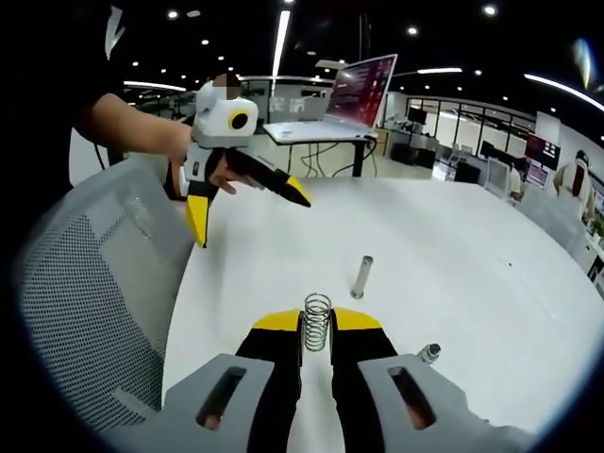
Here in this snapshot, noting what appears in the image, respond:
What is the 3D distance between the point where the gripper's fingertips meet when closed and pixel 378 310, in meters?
0.118

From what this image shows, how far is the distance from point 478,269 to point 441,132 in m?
6.182

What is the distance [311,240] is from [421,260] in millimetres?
185

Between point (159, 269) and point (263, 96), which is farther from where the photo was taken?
point (263, 96)

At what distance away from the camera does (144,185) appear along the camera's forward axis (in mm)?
219

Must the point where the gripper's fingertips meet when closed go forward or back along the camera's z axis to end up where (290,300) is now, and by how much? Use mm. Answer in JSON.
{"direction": "forward", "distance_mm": 90}

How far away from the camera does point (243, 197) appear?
0.449 meters

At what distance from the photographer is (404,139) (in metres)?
4.302

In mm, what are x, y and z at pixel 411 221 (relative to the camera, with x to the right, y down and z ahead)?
(223, -2, 398)

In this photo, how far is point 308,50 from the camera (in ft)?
11.599

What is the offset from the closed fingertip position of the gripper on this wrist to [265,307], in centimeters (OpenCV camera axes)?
(-5.3, 3.3, 7.9)

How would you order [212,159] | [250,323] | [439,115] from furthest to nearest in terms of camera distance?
[439,115]
[212,159]
[250,323]

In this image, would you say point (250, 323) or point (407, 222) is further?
point (407, 222)

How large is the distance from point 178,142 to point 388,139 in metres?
5.076

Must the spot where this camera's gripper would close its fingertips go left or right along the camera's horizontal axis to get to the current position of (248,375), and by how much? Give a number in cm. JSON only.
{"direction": "left", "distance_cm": 2.4}

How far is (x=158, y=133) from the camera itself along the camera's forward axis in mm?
211

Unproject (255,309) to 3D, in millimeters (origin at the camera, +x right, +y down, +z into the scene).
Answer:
(-60, 96, 200)

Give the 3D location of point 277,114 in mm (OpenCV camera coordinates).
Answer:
(-910, -3081, 5109)

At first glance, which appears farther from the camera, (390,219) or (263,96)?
(263,96)

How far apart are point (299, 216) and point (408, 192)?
14.64 inches

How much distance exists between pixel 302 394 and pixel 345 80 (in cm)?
79.2

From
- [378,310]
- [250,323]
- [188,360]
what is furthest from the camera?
[378,310]

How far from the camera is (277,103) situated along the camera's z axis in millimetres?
4990

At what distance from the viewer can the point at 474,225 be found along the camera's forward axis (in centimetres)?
40.9

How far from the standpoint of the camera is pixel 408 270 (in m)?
0.265

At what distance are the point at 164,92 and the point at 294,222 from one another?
21.201 feet

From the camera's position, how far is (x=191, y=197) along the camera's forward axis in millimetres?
165
